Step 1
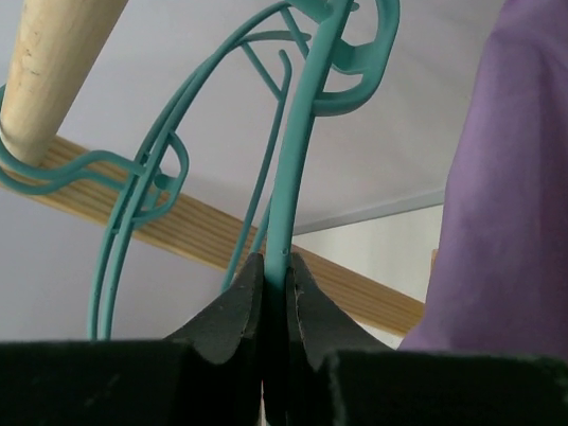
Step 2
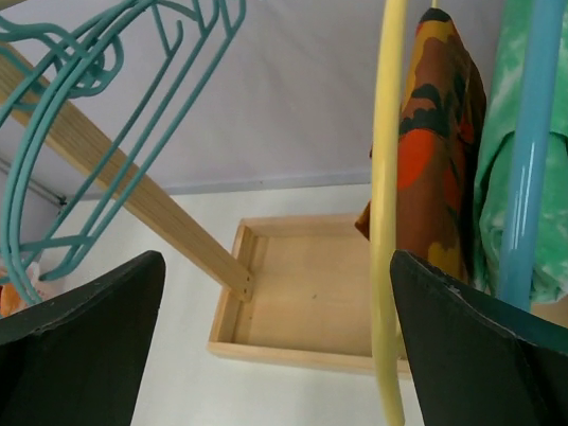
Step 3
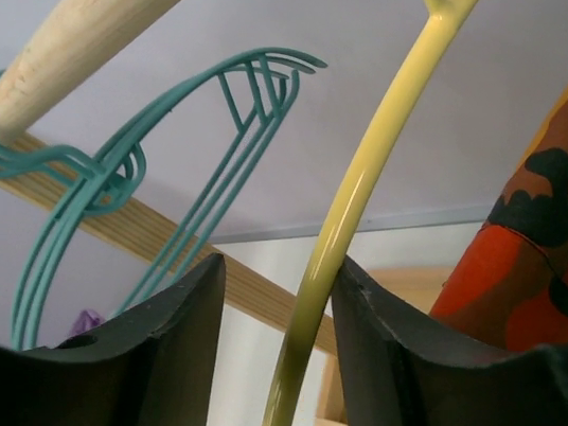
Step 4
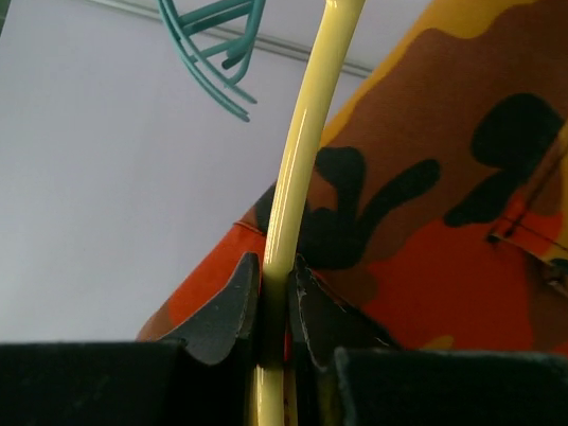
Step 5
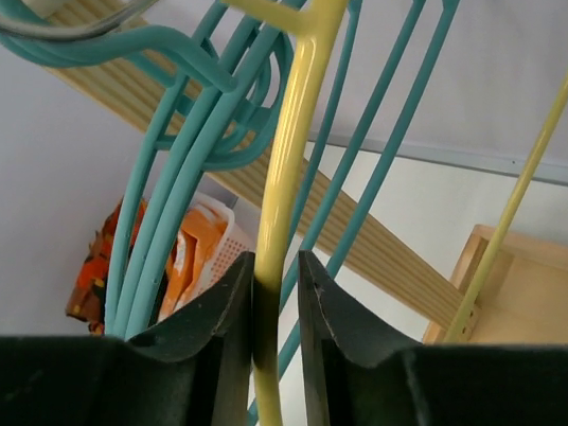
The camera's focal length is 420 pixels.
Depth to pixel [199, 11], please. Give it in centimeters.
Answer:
64.3
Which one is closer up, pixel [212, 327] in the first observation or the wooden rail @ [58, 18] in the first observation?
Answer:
pixel [212, 327] in the first observation
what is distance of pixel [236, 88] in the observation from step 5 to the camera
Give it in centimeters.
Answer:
15.8
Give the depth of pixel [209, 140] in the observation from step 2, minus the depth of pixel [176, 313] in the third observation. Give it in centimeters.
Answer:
69.1
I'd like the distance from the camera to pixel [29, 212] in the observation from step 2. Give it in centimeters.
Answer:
107.7
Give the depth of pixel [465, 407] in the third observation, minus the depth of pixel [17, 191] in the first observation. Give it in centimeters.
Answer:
-21.3
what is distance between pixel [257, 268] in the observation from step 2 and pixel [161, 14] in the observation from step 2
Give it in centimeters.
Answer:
43.1
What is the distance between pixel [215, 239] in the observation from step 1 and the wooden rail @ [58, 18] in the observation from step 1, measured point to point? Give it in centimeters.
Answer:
23.6
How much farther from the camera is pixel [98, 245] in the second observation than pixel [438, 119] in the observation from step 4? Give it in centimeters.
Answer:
78.8
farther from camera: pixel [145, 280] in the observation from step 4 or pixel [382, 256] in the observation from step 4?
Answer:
pixel [145, 280] in the observation from step 4
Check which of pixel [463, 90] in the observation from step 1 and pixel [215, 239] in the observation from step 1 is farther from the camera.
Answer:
pixel [463, 90] in the observation from step 1
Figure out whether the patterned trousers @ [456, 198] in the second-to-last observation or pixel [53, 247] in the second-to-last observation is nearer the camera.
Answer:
patterned trousers @ [456, 198] in the second-to-last observation
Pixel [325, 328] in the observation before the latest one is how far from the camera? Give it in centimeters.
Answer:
8.2
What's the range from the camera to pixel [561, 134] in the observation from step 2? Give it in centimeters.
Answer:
21.8
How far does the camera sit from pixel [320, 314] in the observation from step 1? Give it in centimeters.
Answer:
9.1
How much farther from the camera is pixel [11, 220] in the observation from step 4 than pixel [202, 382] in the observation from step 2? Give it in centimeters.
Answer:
21.2
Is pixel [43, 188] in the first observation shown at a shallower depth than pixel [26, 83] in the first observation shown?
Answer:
Nope
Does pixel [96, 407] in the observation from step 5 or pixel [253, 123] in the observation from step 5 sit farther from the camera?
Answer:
pixel [253, 123] in the observation from step 5
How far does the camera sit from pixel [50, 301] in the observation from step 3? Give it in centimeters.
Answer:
95.9
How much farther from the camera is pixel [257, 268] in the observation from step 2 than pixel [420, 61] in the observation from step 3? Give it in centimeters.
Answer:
62.8
